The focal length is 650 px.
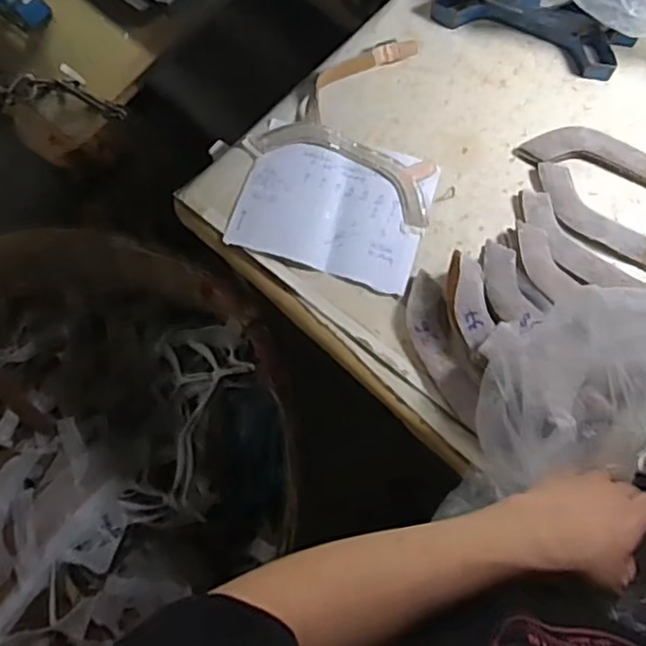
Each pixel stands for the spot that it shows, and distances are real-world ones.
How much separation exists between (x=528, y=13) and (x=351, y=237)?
34.2 cm

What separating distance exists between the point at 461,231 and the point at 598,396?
0.709 feet

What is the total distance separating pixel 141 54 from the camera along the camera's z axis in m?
0.66

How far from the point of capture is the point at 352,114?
2.424 feet

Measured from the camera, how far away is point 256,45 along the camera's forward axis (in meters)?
1.19

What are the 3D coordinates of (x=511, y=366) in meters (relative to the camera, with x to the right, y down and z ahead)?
(0.167, 0.032, 0.572)

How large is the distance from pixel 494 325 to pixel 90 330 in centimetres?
77.2

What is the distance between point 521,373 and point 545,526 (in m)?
0.13

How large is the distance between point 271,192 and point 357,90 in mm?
165

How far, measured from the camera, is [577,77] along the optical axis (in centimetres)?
71.6

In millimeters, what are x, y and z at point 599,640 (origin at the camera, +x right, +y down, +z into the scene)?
(167, 179, 416)

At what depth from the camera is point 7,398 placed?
932mm

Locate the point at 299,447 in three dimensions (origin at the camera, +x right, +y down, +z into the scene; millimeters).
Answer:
(-23, 158, 982)

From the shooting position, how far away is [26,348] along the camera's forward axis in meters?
1.05

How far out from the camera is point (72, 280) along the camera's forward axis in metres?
1.20

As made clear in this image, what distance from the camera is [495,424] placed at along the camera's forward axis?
0.58 m

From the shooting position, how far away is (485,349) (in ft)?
1.99
